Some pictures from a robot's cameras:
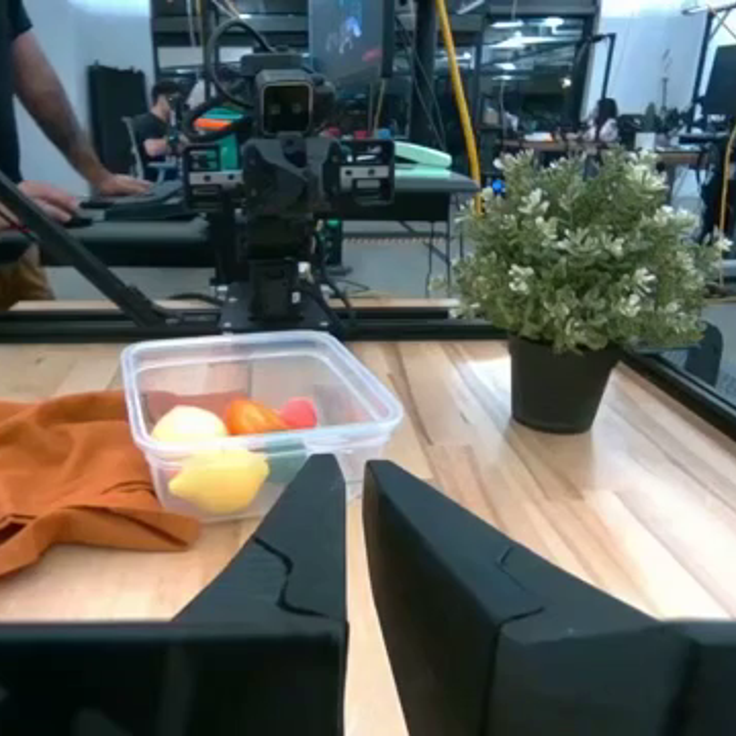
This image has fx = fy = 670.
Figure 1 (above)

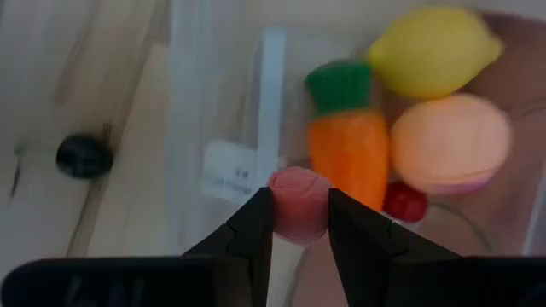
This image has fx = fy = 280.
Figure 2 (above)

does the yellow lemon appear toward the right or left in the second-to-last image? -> left
